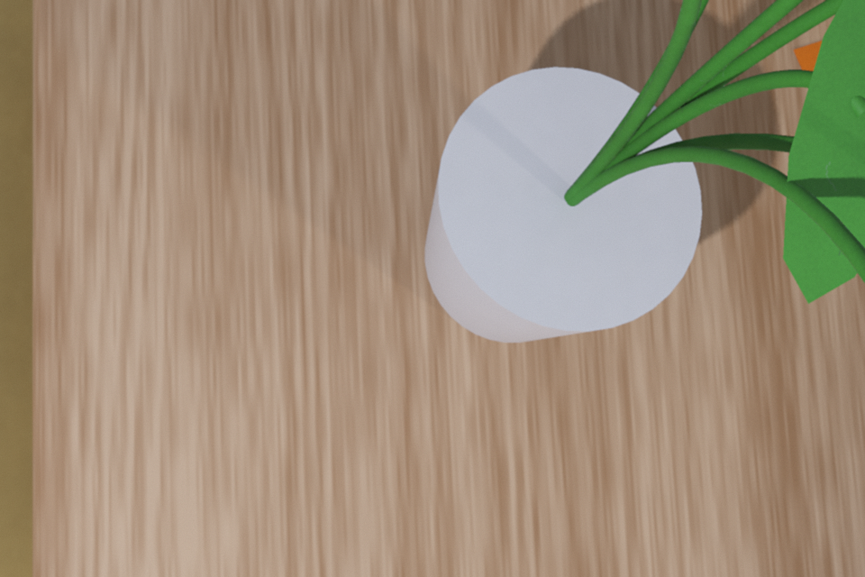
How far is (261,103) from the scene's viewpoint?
61.3cm

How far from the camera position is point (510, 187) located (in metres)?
0.547

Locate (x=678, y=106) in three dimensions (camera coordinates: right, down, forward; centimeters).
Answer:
(6.2, -4.6, 47.0)

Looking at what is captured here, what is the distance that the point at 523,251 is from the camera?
0.543 m

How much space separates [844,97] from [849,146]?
1.0 cm

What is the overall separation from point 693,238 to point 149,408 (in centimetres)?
17.6

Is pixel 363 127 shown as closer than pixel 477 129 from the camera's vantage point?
No

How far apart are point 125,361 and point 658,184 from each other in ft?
0.570

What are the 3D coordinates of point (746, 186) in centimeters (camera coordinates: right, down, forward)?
(10.8, -3.5, 64.5)

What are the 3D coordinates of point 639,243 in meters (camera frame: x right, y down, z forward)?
(0.061, -0.013, 0.552)

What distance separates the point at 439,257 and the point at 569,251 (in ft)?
0.146

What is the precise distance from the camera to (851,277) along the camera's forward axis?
0.406 meters

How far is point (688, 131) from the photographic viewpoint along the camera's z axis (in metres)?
0.645

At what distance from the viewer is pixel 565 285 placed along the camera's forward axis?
0.544 meters

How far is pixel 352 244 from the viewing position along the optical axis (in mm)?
609

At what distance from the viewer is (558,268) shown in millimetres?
544

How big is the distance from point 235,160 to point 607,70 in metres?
0.134

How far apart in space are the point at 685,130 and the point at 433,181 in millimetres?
92

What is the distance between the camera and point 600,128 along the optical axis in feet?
1.830

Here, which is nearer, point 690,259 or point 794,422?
point 690,259
